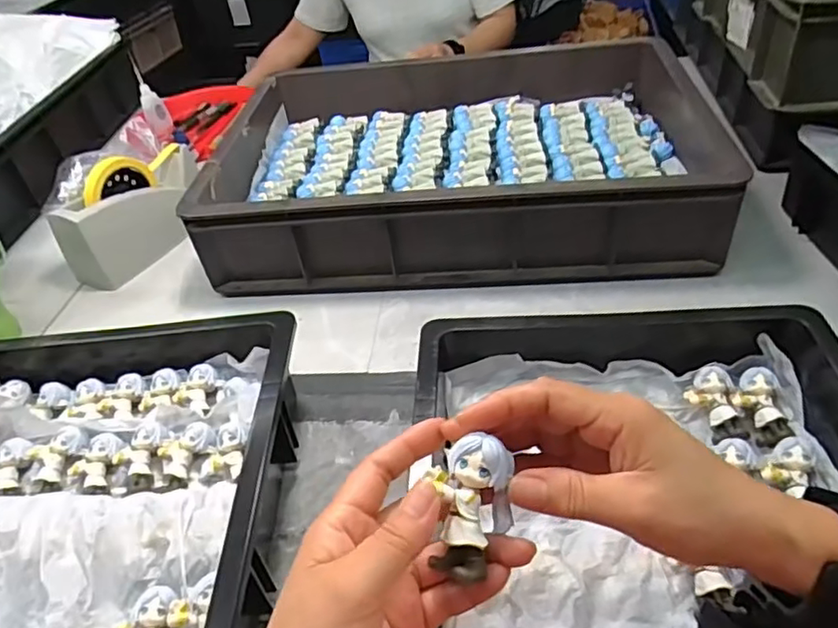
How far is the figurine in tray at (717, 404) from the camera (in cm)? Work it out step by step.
Edge pixels: (701, 368), (746, 438)
Physical size ≈ 6.4 cm
Apparent size = √((746 - 701)² + (438 - 368)²) = 83 px
Focal length ≈ 610 px
Distance from the camera = focal length × physical size / apparent size = 610 × 6.4 / 83 = 47.0 cm
